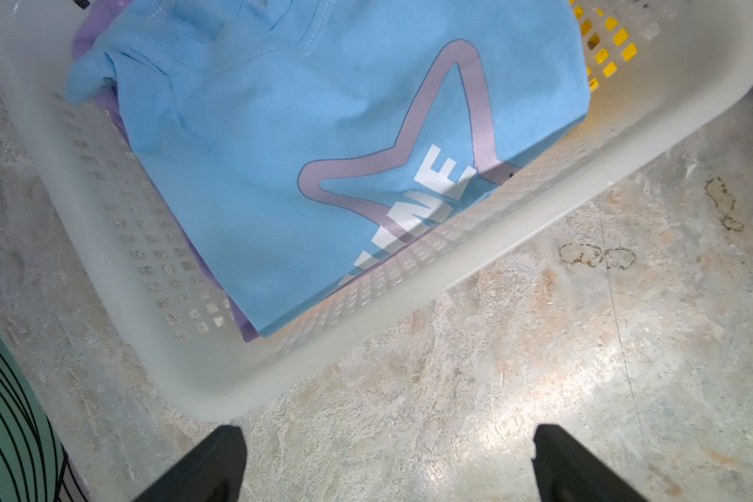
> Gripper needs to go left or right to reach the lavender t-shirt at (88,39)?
left
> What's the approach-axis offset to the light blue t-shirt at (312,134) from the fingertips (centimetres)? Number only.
14.4
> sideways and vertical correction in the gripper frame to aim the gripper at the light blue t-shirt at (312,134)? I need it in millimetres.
49 to the left, then 71 up
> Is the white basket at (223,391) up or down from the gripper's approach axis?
down
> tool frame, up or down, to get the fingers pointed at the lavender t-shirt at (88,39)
up
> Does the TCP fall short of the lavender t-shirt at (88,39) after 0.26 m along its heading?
No
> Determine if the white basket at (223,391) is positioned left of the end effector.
Yes
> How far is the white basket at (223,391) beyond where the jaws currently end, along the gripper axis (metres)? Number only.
0.052
